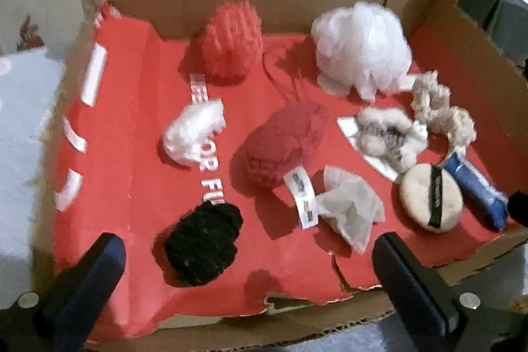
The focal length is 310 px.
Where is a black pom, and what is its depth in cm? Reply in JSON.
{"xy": [203, 245], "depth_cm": 14.4}
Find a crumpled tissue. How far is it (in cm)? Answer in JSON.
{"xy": [351, 207], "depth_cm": 17.2}
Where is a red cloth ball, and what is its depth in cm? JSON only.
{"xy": [282, 141], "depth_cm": 18.1}
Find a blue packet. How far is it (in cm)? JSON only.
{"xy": [477, 189], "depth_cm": 19.4}
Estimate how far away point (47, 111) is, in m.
0.22
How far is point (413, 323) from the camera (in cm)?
7.0
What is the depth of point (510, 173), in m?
0.21
